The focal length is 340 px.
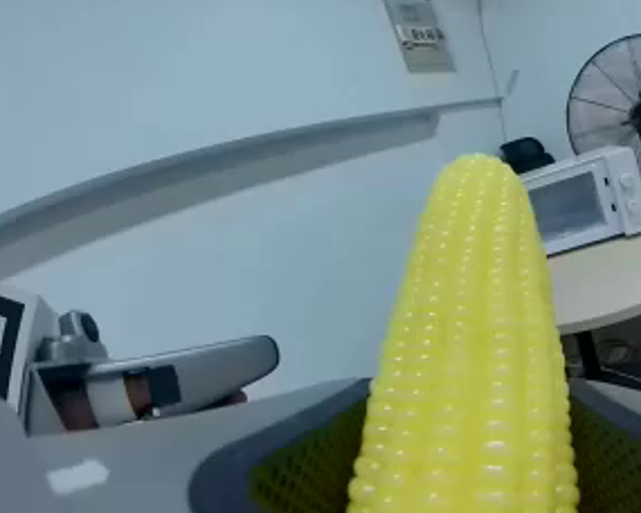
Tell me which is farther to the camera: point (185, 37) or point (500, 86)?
point (500, 86)

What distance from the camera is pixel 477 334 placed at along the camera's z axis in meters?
0.087

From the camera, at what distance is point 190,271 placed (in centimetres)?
135.5

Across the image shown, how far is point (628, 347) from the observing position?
3.676 feet

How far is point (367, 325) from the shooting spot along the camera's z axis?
161.1cm

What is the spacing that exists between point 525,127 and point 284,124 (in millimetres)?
1632

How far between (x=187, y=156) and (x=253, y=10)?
2.169 feet

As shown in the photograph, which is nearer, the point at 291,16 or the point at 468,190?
the point at 468,190

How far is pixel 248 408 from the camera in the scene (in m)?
0.092

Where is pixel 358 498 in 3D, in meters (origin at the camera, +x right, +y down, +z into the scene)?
(0.005, 0.059, 0.078)

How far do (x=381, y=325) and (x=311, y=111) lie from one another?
1.010 m

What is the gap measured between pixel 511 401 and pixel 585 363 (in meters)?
1.517

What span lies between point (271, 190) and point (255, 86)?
16.28 inches

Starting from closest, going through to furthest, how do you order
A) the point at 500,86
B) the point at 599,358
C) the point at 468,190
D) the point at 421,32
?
the point at 468,190
the point at 599,358
the point at 421,32
the point at 500,86

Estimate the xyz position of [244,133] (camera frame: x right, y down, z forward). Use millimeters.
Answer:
(-301, -441, 1301)

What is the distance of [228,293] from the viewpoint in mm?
1403

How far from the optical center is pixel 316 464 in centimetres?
8.3

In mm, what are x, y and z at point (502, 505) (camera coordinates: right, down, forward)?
(34, 57, 60)

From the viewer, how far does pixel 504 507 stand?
0.195 feet

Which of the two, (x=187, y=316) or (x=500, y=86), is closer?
(x=187, y=316)

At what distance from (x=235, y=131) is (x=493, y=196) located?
1313mm

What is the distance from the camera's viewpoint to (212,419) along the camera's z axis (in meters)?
0.089

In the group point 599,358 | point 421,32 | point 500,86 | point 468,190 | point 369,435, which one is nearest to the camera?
point 369,435
